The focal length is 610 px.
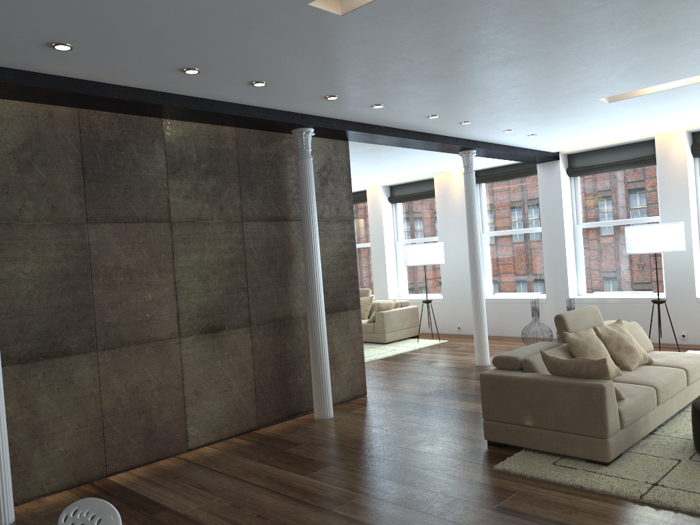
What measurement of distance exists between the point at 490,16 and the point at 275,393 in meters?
3.93

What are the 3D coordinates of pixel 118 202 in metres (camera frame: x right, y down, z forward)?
(-1.88, -0.49, 4.93)

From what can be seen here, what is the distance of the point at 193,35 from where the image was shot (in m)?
3.66

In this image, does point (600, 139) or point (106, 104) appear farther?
point (600, 139)

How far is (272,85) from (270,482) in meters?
3.04

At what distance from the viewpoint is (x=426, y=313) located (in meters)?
11.7

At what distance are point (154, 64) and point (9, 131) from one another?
1.22 metres

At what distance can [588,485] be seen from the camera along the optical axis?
3870 mm

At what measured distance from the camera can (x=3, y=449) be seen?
399cm

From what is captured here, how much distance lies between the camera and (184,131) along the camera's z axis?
5.39m

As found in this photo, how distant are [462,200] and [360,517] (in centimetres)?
805

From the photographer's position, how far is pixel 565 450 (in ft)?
14.3

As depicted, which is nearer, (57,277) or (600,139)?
(57,277)

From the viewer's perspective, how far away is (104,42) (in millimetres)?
3671

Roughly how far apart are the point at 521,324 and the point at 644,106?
15.1ft

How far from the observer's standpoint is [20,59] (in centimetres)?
386

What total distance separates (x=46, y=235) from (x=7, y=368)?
990 millimetres

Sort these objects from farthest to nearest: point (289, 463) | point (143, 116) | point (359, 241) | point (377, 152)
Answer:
point (359, 241) → point (377, 152) → point (143, 116) → point (289, 463)

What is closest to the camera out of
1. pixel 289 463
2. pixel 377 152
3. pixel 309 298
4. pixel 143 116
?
pixel 289 463

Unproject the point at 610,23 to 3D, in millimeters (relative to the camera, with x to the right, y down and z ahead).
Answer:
(1717, -1573, 3991)

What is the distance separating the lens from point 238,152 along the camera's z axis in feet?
19.0

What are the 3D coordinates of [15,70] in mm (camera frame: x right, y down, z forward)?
(-2222, -1278, 4026)

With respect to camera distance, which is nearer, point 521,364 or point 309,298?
point 521,364
